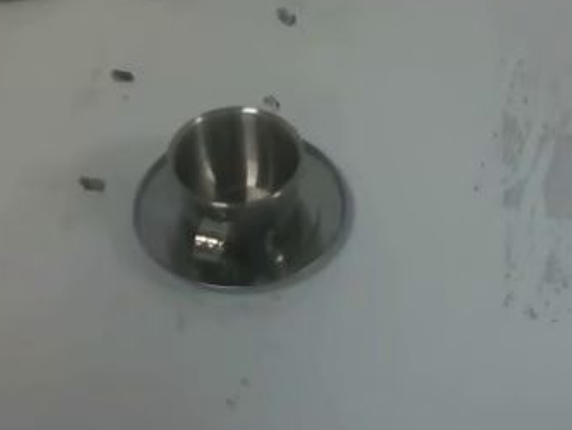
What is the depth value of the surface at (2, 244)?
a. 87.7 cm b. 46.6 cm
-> b
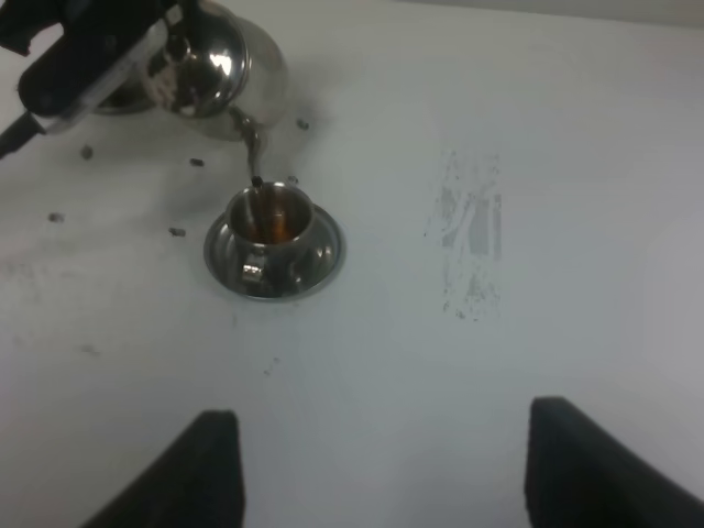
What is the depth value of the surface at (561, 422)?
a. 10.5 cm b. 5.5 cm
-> a
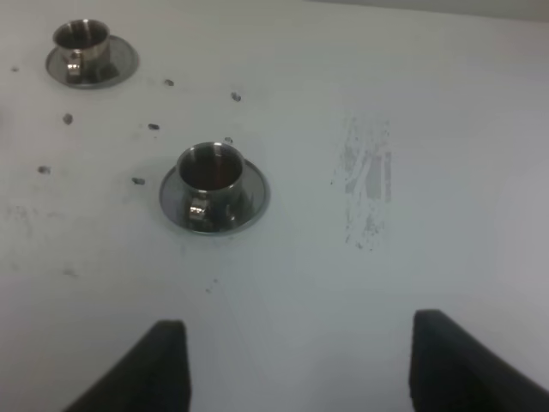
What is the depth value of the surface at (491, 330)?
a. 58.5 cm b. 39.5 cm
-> b
